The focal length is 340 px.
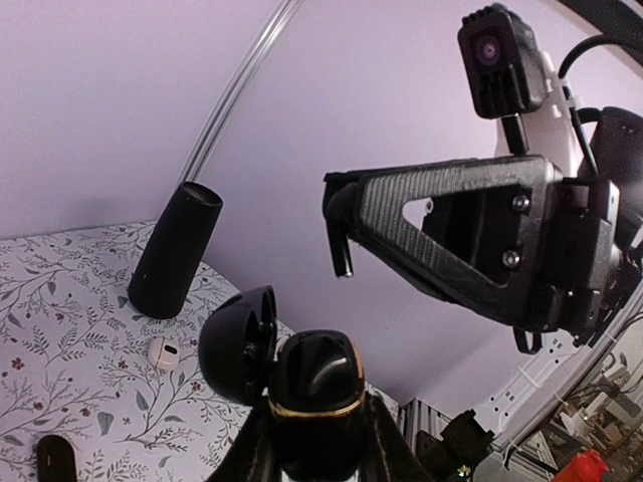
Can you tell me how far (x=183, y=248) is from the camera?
463mm

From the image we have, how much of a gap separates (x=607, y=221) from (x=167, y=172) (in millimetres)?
777

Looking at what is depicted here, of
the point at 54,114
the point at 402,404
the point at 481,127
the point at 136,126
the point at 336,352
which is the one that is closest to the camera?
the point at 336,352

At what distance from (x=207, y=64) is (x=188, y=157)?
228mm

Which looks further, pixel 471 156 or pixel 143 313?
pixel 471 156

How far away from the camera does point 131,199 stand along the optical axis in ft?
2.14

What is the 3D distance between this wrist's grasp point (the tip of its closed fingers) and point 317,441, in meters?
0.03

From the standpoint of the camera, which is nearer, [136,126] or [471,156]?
[136,126]

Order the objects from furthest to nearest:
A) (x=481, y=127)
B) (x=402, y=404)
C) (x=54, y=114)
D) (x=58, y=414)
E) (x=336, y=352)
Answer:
(x=402, y=404), (x=481, y=127), (x=54, y=114), (x=58, y=414), (x=336, y=352)

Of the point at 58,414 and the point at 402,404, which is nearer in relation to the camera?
the point at 58,414

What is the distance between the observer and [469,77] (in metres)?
0.15

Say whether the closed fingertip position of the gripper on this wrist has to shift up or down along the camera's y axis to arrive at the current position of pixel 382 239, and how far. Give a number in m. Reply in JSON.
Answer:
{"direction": "up", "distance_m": 0.051}

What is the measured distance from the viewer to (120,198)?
622 mm

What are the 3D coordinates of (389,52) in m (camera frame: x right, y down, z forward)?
(0.148, -0.382, 0.633)

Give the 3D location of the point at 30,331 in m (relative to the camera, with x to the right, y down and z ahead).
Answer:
(-0.362, 0.120, 0.314)

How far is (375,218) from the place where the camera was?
100 millimetres

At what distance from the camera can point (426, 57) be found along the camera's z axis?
2.010ft

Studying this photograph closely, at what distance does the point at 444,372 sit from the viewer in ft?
2.22

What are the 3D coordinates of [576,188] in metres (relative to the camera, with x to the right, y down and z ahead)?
(0.106, -0.020, 0.112)

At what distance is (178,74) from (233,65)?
0.16 metres

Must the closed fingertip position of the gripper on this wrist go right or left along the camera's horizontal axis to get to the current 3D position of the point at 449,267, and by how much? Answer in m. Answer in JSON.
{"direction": "right", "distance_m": 0.043}

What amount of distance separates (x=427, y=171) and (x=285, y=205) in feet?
2.10

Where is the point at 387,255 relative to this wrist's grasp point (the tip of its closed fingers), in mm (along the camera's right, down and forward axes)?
(22, -45, 18)

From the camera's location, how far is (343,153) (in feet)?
2.25

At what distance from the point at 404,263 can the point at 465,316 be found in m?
0.63

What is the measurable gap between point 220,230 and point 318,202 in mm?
250

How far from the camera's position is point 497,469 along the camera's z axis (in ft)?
1.88
